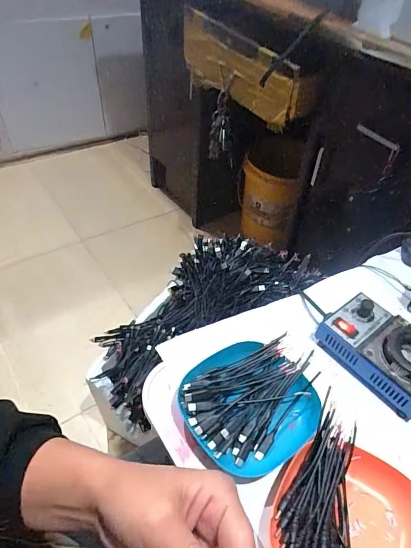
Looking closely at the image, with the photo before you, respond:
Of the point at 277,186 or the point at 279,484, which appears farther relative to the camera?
the point at 277,186

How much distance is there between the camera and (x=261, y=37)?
886mm

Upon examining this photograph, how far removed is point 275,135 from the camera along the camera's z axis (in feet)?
3.593

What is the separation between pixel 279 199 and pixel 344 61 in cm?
56.3

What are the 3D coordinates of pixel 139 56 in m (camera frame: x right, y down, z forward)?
(-0.235, -0.805, 1.511)

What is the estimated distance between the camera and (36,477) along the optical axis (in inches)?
11.28

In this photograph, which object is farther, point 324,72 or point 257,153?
point 257,153

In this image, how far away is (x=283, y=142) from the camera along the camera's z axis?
108.2cm

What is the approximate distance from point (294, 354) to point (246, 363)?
0.059 metres

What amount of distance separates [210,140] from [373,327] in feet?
2.383

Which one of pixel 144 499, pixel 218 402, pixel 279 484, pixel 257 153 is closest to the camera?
pixel 144 499

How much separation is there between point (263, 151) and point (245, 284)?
1.597 ft

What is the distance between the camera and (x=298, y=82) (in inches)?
30.07

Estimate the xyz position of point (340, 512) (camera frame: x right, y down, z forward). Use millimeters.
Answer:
(131, 231, 361)

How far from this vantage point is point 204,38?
919 mm

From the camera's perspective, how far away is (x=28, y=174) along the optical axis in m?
1.513

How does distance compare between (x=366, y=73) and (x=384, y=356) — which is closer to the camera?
(x=384, y=356)

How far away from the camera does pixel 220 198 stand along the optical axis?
1489 millimetres

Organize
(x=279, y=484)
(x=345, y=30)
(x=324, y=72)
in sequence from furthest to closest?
(x=324, y=72) → (x=345, y=30) → (x=279, y=484)

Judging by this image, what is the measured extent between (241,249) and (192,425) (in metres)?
0.549

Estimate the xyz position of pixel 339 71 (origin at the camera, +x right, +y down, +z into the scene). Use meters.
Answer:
(0.246, -0.366, 0.709)

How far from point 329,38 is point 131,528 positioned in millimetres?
760

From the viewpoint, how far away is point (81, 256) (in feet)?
4.263
